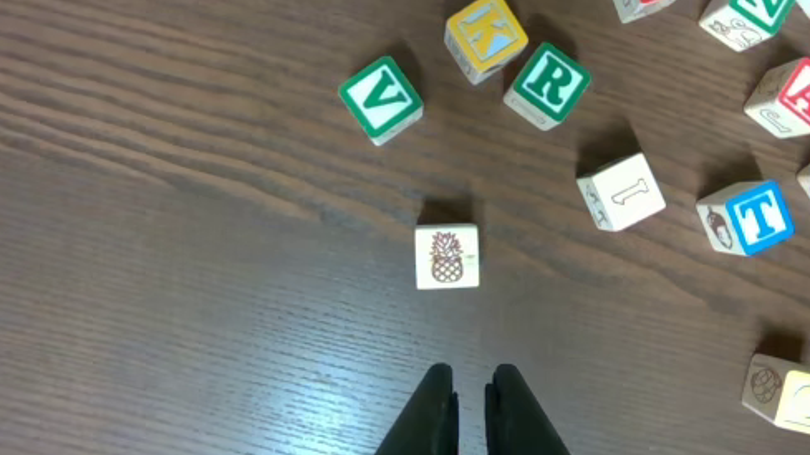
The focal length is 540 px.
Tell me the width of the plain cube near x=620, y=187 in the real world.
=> 3.5 centimeters
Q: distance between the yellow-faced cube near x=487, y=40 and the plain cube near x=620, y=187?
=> 9.7 centimeters
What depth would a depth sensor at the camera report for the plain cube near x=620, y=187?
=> 26.5 centimeters
